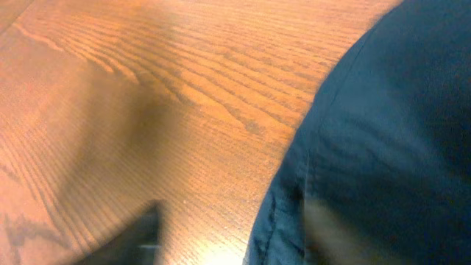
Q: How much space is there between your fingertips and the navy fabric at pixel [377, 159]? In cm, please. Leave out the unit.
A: 12.0
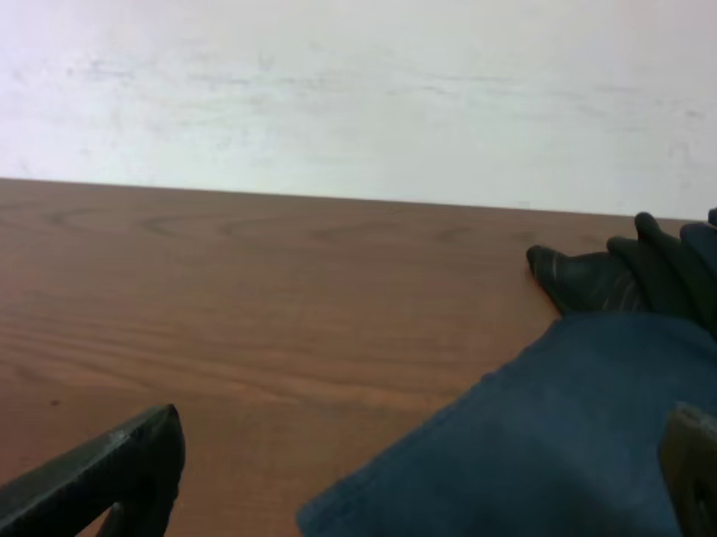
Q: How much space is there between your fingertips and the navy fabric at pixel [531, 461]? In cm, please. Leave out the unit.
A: 21.0
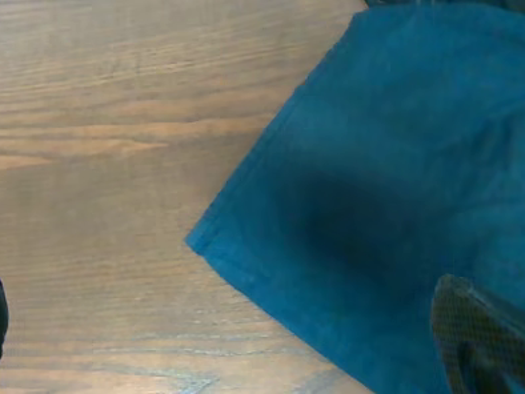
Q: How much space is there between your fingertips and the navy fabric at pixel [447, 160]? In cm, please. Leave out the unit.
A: 26.8
